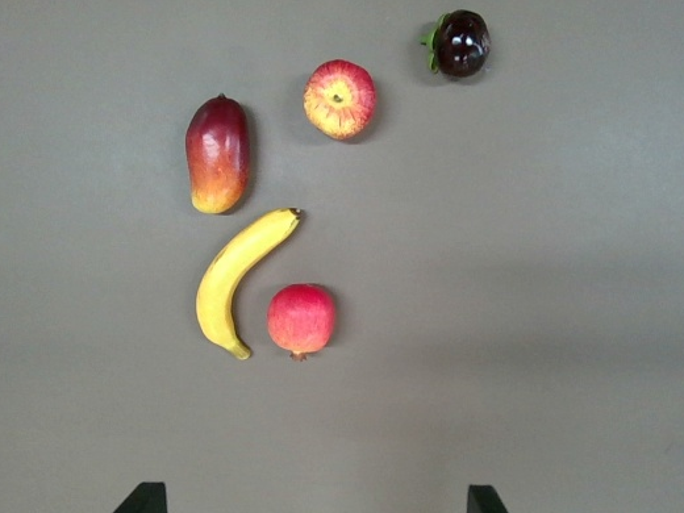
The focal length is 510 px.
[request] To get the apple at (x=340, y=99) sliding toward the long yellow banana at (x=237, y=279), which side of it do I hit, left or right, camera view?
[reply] Right.
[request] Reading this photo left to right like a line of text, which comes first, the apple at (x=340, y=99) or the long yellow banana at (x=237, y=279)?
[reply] The long yellow banana.
